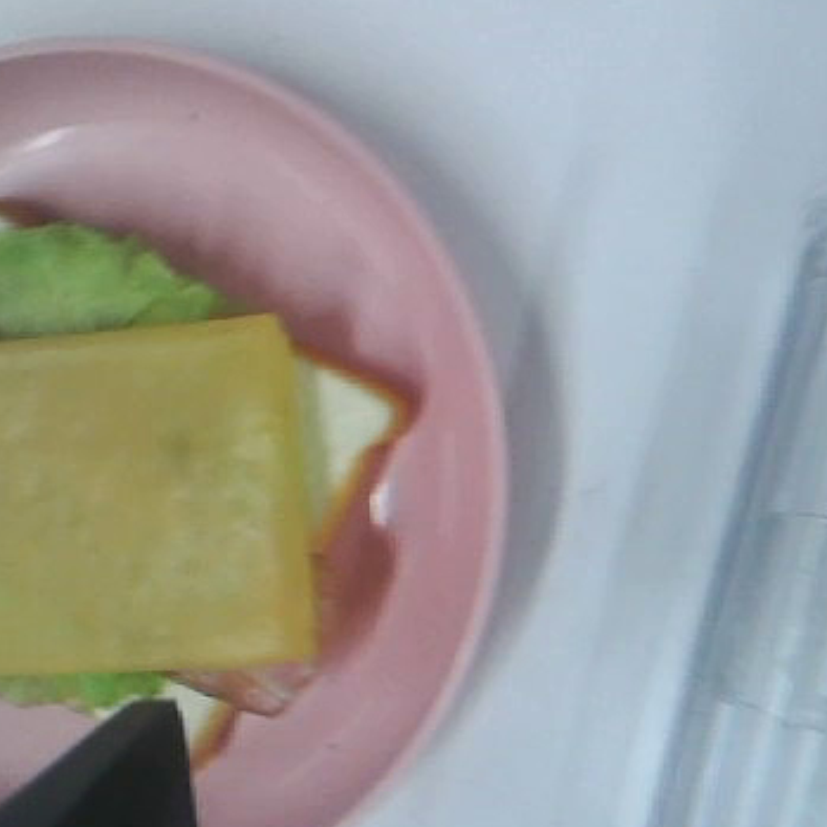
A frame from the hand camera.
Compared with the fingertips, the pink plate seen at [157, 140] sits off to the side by 82 mm to the left.
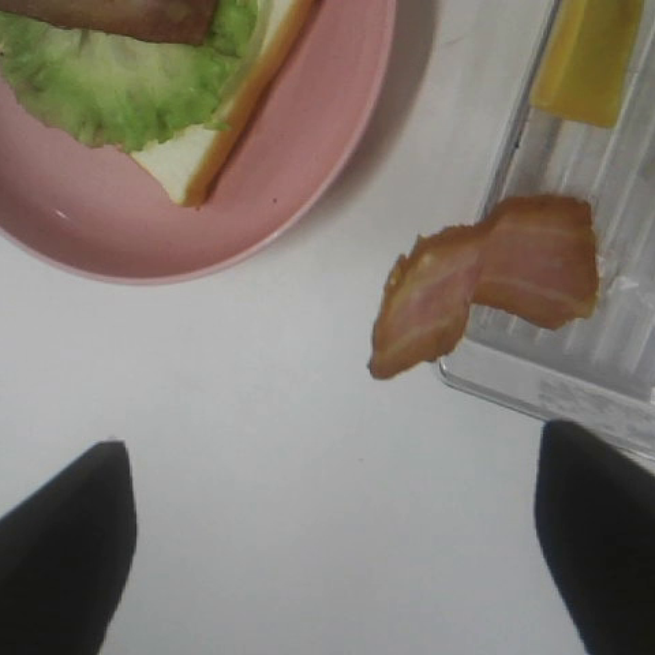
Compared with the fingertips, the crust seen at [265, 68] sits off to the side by 18 mm to the left.
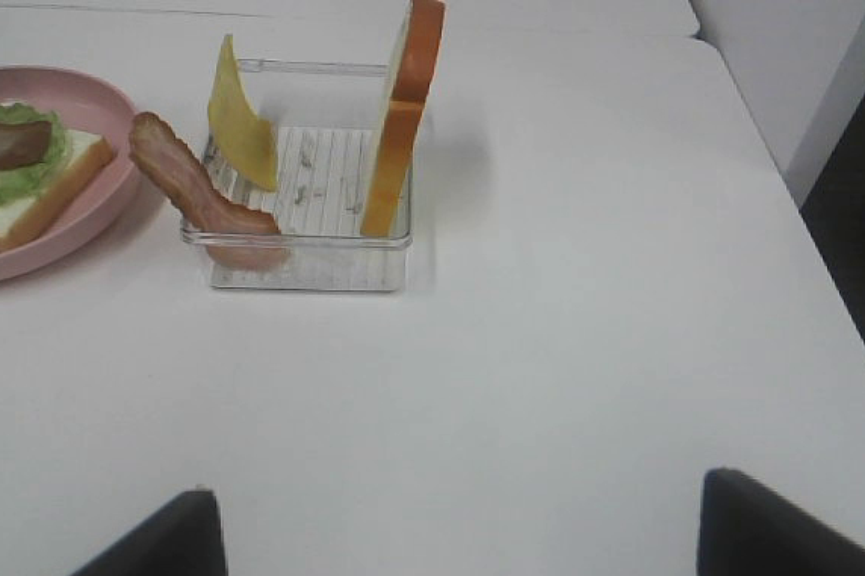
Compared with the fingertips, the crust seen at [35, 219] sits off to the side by 250 mm to the left.
